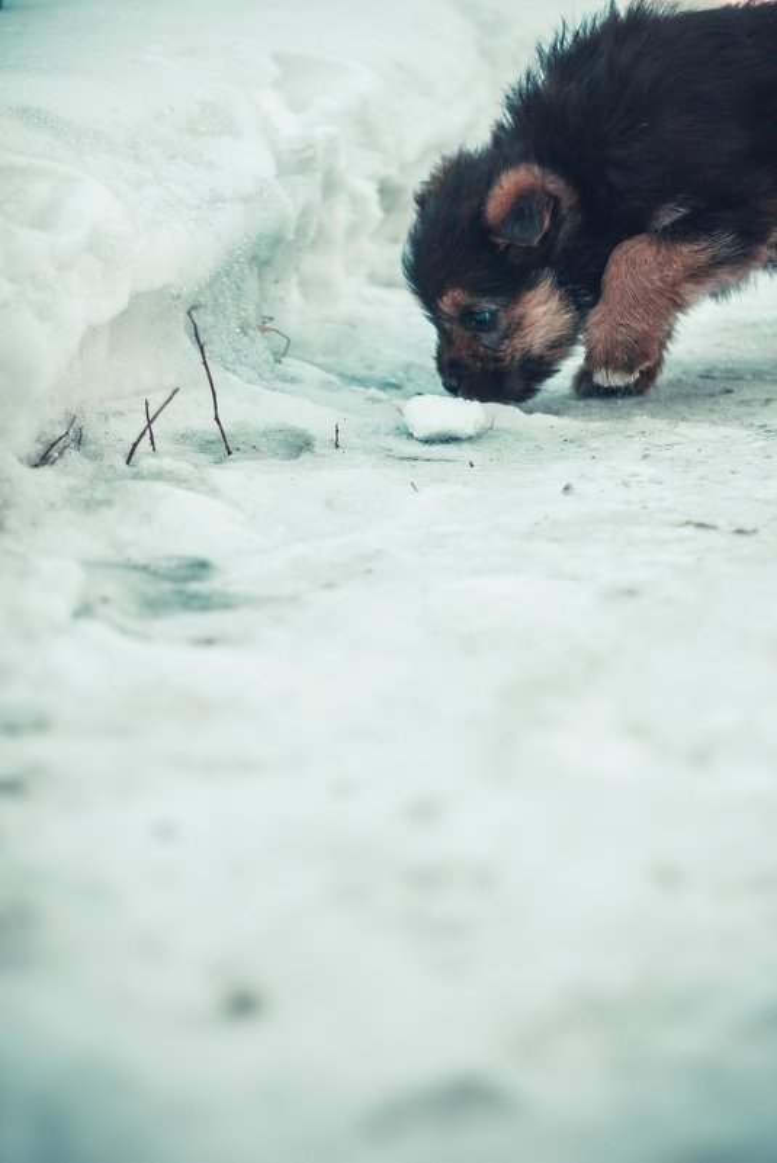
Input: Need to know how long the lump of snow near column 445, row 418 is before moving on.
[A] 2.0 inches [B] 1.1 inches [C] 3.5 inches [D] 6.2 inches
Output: A
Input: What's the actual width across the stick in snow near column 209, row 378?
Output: 0.1 inches.
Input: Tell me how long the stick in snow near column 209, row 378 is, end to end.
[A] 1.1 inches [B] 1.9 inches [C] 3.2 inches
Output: C
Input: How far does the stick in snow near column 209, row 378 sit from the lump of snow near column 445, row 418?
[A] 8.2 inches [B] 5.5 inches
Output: B
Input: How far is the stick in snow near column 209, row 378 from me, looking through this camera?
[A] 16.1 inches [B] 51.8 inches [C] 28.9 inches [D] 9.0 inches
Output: C
